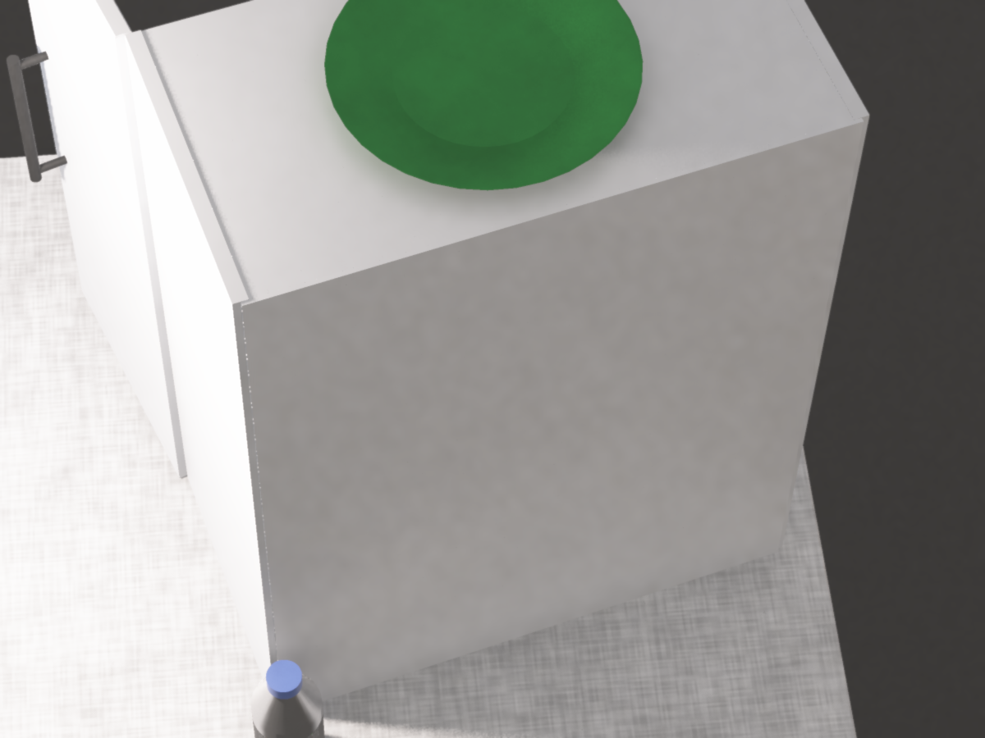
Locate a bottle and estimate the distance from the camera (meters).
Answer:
(287, 704), 2.382 meters

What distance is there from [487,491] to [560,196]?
1.205 ft

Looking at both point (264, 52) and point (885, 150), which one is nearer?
point (264, 52)

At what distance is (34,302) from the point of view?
9.092ft

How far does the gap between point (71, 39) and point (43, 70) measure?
19.1 centimetres

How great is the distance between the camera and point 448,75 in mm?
2109

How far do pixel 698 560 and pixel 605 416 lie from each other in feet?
1.048

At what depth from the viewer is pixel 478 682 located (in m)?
2.552

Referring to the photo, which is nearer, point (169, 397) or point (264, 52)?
point (264, 52)

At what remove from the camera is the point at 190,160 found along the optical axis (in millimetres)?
2067

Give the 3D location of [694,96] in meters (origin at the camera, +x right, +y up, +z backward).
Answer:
(0.149, 0.201, -2.107)

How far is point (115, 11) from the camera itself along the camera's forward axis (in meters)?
2.143

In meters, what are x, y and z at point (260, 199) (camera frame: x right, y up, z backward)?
(-0.166, 0.122, -2.049)

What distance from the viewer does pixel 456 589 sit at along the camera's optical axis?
2.459 m

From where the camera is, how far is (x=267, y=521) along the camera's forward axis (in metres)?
2.250

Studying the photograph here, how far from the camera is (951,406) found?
3744 millimetres

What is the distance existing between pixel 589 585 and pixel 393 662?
188 millimetres

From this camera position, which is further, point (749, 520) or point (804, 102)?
point (749, 520)
